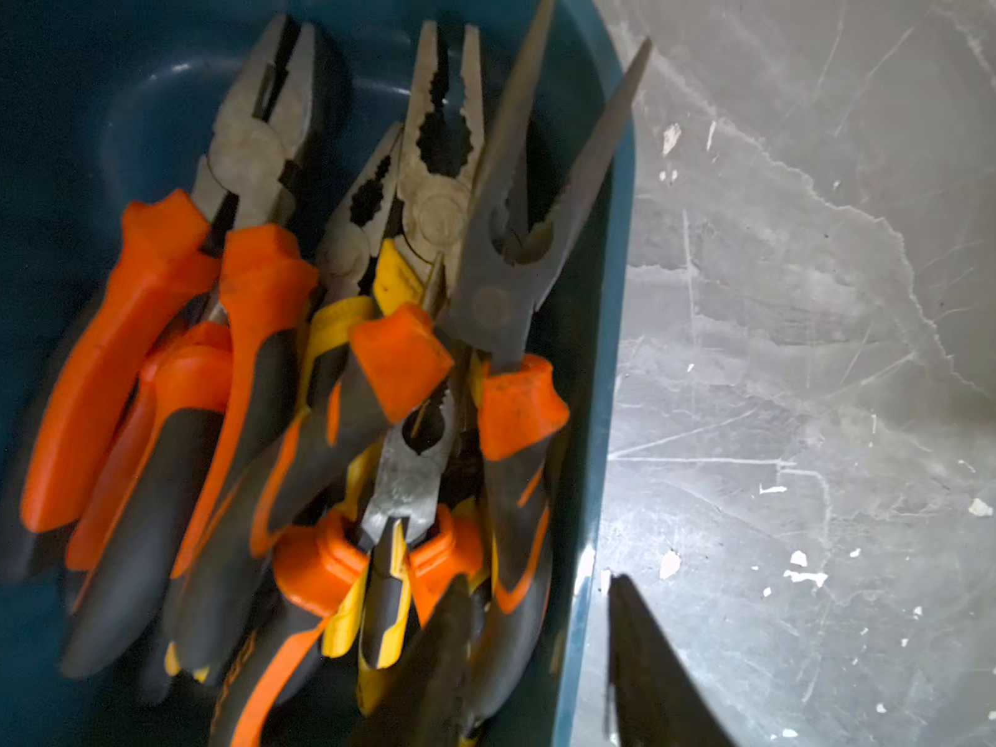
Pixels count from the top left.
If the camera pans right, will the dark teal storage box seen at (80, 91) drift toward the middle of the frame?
No
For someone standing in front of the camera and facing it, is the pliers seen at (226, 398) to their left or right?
Right
